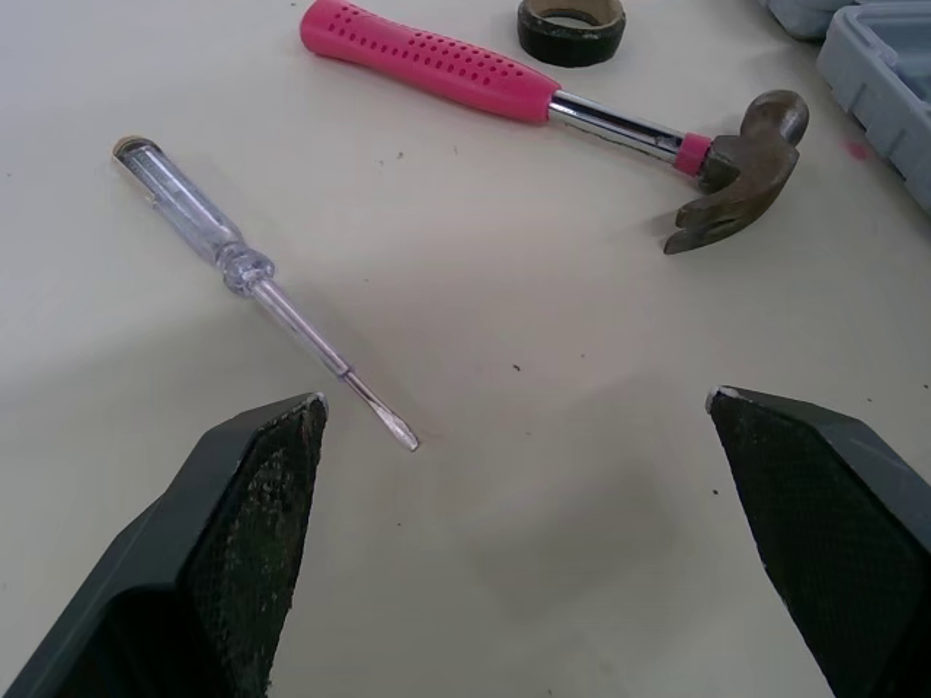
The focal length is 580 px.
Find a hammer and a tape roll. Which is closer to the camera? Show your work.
Hammer: at (745, 167), depth ≈ 15.0 cm
Tape roll: at (570, 47), depth ≈ 19.0 cm
Depths: 15.0 < 19.0
Answer: hammer
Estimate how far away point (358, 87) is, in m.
0.183
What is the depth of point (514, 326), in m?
0.136
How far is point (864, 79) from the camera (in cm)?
17.7
